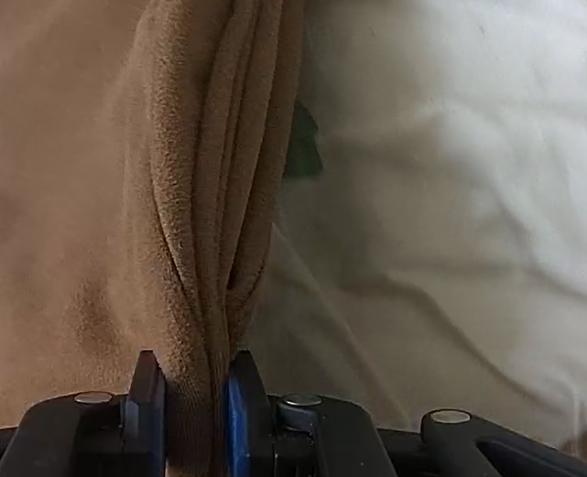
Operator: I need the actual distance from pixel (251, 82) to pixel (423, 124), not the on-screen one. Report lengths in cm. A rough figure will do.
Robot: The Euclidean distance from pixel (251, 82) to pixel (423, 124) measures 7 centimetres.
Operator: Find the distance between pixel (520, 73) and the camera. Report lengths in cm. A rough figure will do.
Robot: In this image, the depth of pixel (520, 73) is roughly 20 centimetres.
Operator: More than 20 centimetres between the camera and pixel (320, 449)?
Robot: no
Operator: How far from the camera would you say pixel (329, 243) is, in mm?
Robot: From the lens, pixel (329, 243) is about 225 millimetres away.
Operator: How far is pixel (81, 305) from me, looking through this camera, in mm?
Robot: From the viewpoint of this photo, pixel (81, 305) is 183 millimetres away.
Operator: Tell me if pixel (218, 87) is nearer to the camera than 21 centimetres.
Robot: yes
